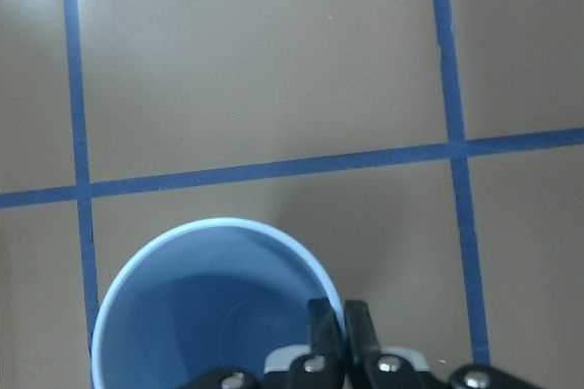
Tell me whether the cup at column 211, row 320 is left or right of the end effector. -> Left
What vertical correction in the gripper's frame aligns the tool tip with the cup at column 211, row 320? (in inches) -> 0.9 inches down
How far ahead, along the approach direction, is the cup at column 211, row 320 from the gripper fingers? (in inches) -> Around 2.4 inches
